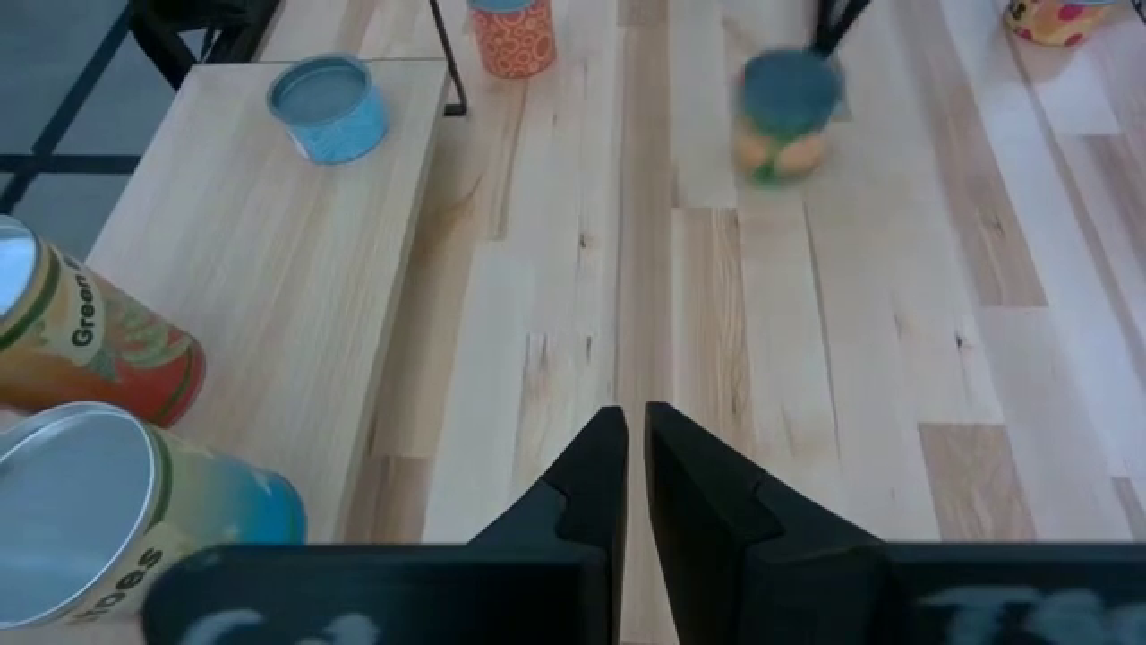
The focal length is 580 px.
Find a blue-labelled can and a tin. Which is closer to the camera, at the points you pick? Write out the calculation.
Blue-labelled can: pixel (324, 97), depth ≈ 36.1 cm
Tin: pixel (120, 498), depth ≈ 18.3 cm
Compare the depths: 18.3 < 36.1
Answer: tin
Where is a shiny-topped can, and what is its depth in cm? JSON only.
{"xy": [90, 348], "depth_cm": 24.1}
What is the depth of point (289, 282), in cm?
33.2
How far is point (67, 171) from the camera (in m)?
1.540
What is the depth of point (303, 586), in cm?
3.5
